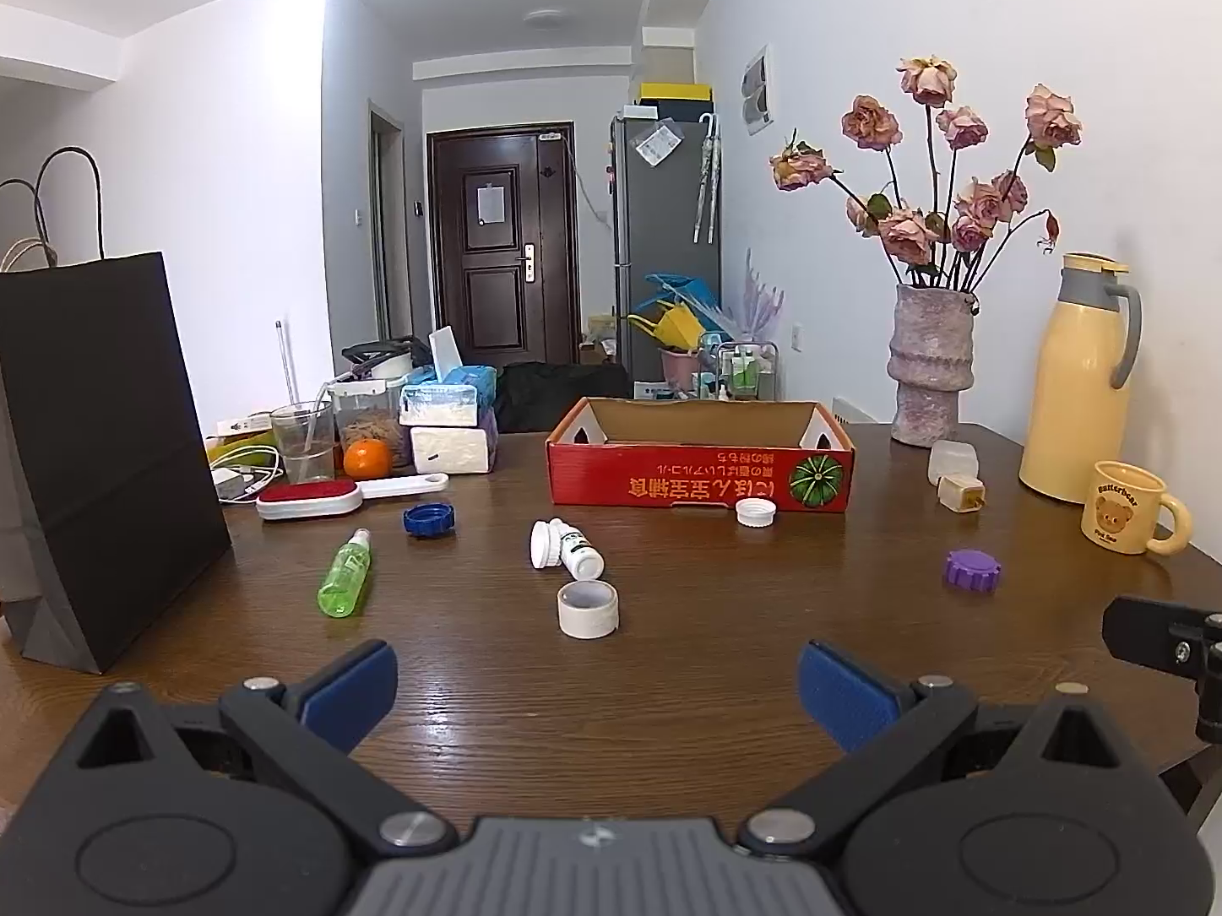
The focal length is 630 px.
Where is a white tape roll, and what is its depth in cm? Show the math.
Pixel: (586, 606)
Endpoints: (558, 610), (618, 610)
Apparent size = 618 − 558 = 60 px
Actual size ≈ 4.4 cm
Distance from the camera = focal length × actual size ÷ apparent size = 630 × 4.4 ÷ 60 = 46.2 cm
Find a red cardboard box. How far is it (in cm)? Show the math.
Pixel: (614, 450)
Endpoints: (546, 449), (853, 458)
Apparent size = √((853 − 546)² + (458 − 449)²) = 307 px
Actual size ≈ 33.0 cm
Distance from the camera = focal length × actual size ÷ apparent size = 630 × 33.0 ÷ 307 = 67.7 cm
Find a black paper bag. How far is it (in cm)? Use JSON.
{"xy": [89, 500], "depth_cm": 39.3}
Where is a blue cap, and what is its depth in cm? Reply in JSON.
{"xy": [431, 518], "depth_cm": 63.2}
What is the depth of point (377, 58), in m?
3.166
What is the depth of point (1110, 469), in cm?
56.5
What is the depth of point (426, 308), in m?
4.712
